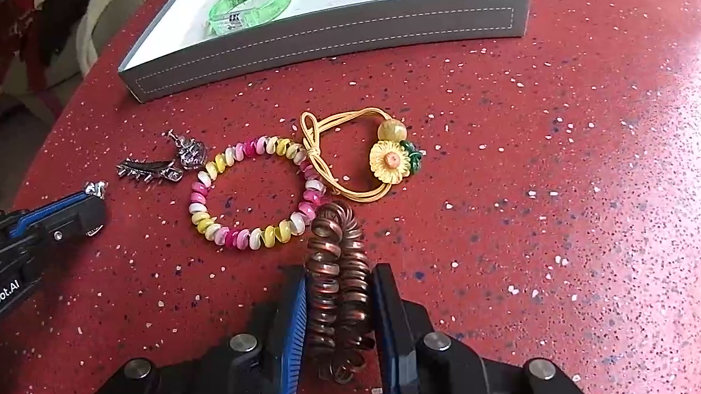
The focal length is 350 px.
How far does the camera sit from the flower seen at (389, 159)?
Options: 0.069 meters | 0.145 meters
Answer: 0.145 meters
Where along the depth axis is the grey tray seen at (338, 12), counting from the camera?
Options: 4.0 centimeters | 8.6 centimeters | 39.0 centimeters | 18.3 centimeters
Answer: 18.3 centimeters
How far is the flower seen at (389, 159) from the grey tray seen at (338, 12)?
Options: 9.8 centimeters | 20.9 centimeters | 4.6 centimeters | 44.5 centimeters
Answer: 9.8 centimeters
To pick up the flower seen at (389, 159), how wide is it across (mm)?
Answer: 18 millimeters
